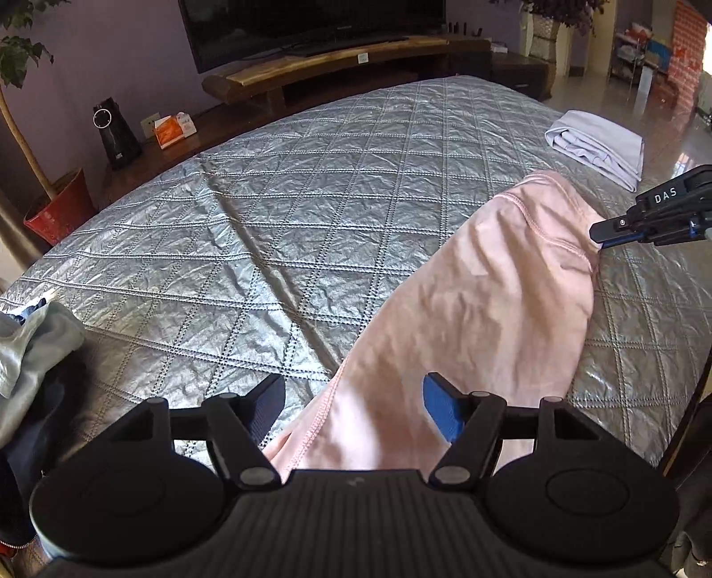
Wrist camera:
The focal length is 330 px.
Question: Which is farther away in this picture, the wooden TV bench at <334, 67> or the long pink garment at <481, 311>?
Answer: The wooden TV bench.

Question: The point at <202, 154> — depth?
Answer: 467 millimetres.

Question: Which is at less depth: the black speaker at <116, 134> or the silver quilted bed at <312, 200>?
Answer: The silver quilted bed.

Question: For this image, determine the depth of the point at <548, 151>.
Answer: 386 millimetres.

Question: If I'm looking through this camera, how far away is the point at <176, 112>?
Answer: 1047 millimetres.

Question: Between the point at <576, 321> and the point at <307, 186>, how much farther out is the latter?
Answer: 156 millimetres.

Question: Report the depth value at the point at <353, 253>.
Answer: 291 millimetres.

